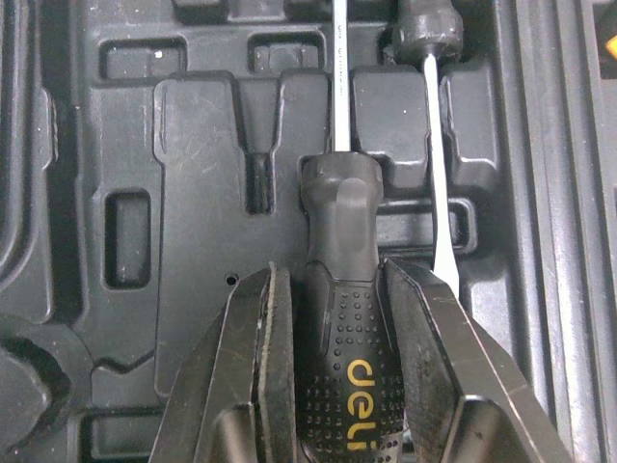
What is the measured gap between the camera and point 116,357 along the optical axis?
0.361 feet

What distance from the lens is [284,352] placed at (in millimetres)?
64

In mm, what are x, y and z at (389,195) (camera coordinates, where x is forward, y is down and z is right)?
(115, -12, 25)

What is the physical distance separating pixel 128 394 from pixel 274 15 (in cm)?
12.2

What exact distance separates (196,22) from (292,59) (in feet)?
0.105

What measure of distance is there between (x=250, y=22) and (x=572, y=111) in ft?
0.322

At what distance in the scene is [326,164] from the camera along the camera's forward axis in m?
0.087

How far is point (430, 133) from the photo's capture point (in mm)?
109

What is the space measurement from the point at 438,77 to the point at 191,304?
0.318ft

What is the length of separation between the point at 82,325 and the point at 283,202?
70mm

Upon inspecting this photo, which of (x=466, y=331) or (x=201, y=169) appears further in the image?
(x=201, y=169)

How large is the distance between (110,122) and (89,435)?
94mm

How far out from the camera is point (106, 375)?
10.8cm

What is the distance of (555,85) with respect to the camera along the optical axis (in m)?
0.104

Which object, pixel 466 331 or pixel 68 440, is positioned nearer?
pixel 466 331

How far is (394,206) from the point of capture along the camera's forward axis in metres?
0.117

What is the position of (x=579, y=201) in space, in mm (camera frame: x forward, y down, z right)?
(101, -9, 74)

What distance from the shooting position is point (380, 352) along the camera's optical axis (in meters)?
0.078

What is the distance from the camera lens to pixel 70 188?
0.111 meters

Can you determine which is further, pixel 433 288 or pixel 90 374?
pixel 90 374

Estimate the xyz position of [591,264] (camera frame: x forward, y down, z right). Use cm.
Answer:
(10.1, 0.8, 7.6)
